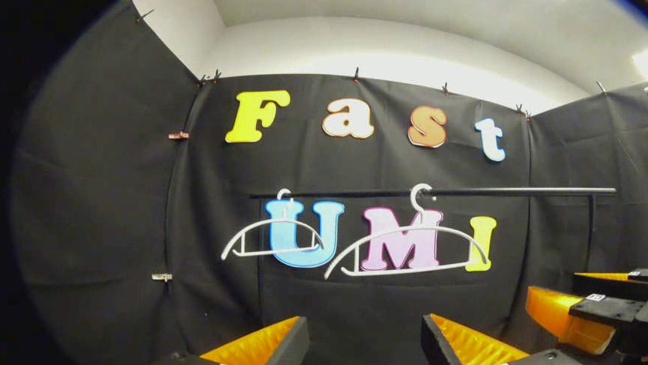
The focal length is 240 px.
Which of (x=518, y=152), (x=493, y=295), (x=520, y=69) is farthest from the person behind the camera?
(x=520, y=69)

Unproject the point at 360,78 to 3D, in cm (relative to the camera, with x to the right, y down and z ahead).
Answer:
(17.2, -63.4, 116.3)

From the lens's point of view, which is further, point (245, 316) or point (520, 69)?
point (520, 69)

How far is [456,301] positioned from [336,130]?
111.1 centimetres

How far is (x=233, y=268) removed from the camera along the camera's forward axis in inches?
38.96

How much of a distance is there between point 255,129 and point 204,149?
0.28 meters

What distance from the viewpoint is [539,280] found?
784mm

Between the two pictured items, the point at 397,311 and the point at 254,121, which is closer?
the point at 397,311

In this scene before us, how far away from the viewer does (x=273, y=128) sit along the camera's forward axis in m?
1.10

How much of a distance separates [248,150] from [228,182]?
192 millimetres

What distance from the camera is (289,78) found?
1.17 metres

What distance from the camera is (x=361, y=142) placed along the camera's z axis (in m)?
1.08

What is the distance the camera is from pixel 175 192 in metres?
1.00

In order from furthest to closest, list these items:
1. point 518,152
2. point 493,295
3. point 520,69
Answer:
point 520,69 > point 518,152 > point 493,295

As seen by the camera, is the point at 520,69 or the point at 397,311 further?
the point at 520,69

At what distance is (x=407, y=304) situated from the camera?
904mm

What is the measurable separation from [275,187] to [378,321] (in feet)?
2.74

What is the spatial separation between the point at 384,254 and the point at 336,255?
0.713ft

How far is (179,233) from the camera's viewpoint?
98.3 cm

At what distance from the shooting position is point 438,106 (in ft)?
3.66

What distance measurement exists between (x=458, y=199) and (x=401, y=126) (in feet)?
1.60

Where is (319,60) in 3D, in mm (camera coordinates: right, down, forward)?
(-77, -1024, 1560)

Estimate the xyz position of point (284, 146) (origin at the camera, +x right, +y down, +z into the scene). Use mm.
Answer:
(-186, -186, 1080)
